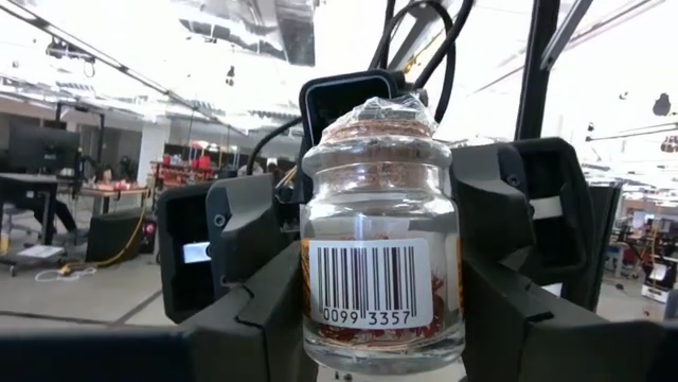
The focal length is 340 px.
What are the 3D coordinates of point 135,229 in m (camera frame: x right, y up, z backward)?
(-2.959, -0.506, -4.868)

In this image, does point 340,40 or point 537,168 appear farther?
point 340,40

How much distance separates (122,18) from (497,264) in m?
5.697

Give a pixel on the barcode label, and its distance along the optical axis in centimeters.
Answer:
(366, 284), 7.7 centimeters

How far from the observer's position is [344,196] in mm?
84

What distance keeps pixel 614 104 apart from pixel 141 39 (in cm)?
642.2

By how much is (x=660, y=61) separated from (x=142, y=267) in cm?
660.7

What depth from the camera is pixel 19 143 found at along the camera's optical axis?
4.211 meters

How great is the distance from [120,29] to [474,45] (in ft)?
15.258

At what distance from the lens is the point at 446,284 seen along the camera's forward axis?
7.9 centimetres

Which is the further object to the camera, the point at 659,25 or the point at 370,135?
the point at 659,25

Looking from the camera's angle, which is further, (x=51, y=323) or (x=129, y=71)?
(x=129, y=71)

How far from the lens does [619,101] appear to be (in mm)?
4299

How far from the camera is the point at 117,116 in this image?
212.53 inches

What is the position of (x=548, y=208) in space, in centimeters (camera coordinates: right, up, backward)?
(9.0, -0.6, -14.9)

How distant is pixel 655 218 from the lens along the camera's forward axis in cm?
472.9

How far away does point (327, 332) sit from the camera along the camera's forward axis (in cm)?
7.8

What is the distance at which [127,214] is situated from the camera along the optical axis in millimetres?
4831
